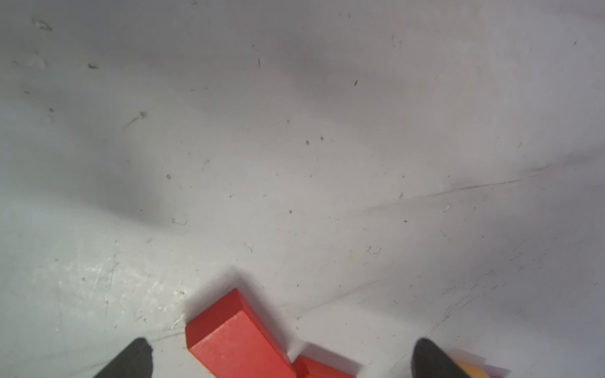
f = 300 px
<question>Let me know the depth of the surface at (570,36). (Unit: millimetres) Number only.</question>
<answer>190</answer>
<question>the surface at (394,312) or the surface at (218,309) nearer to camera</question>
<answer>surface at (218,309)</answer>
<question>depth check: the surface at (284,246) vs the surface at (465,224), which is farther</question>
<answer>surface at (465,224)</answer>
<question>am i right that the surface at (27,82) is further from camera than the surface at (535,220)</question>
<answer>No</answer>
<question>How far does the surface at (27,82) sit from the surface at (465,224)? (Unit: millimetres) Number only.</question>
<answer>236</answer>
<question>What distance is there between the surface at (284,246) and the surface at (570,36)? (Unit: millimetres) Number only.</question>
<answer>210</answer>
